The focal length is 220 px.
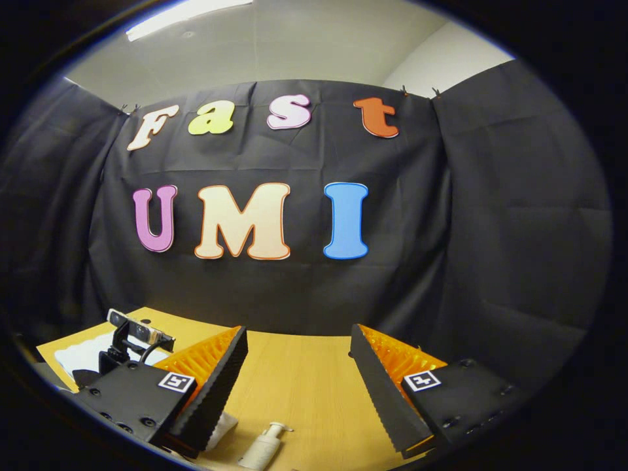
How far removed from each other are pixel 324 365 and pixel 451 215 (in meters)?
0.798

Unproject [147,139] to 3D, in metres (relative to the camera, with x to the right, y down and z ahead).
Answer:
(-0.839, -0.576, 0.702)

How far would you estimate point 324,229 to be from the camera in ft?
2.456

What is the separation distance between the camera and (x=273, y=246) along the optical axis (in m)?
0.739

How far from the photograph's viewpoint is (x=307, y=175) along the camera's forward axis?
2.477ft

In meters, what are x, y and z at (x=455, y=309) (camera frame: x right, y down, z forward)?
(0.588, 0.332, 0.662)

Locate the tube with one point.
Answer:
(222, 425)

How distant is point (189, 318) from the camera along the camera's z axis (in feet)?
2.385

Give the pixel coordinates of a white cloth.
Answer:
(78, 353)

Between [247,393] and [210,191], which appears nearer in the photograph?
[247,393]

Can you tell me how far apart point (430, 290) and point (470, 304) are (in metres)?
0.205

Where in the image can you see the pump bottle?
(260, 447)

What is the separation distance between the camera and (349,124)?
76.8cm

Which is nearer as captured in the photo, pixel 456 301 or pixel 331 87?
pixel 456 301

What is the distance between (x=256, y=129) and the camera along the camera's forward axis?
29.86 inches

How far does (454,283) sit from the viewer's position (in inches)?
27.26

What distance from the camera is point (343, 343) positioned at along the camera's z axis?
65.9 cm

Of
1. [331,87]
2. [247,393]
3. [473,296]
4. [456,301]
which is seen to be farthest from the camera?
[331,87]

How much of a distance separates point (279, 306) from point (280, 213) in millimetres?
395

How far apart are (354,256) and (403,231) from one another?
0.219 meters
